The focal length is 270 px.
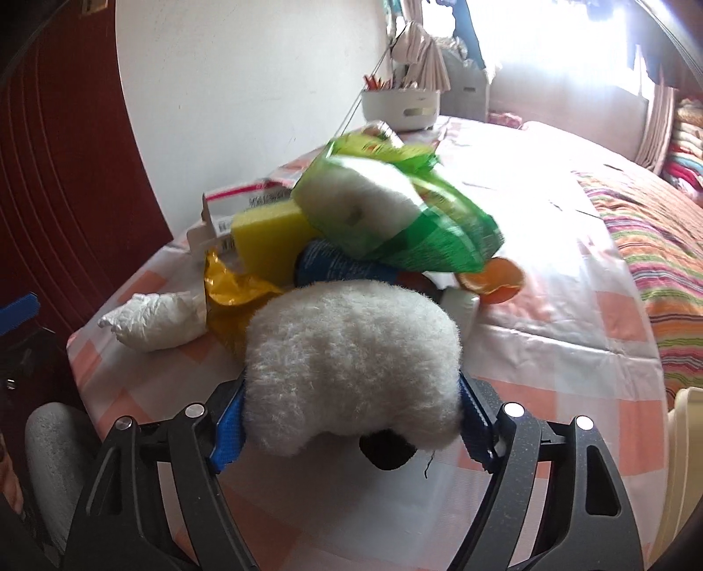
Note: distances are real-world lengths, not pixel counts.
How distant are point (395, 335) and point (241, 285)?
10.3 centimetres

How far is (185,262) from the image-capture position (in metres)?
0.25

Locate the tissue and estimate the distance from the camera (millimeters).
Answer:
(158, 323), 156 millimeters

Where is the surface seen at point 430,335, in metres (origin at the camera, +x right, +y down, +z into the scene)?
(0.026, 0.016, 0.089)

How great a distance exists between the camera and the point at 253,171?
651 millimetres

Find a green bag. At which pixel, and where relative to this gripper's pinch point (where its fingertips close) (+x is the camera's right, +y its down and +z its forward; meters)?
(396, 220), offset (0.020, -0.069, -0.002)

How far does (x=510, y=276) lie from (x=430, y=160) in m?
0.10

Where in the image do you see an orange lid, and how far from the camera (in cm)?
(494, 279), 15.7 cm

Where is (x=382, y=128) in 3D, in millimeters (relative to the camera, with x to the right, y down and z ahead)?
(25, -138, 205)

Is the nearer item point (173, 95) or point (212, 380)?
point (212, 380)

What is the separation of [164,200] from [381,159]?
512 millimetres

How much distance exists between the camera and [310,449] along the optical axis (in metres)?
0.12

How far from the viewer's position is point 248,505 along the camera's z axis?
9.4cm

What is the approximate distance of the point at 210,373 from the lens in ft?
0.51

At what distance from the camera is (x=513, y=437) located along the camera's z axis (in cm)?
5.7

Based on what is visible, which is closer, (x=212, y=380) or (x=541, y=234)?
(x=212, y=380)

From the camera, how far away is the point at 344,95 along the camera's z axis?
0.90 metres

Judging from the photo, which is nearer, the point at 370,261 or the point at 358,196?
the point at 358,196

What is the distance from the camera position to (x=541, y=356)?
140mm
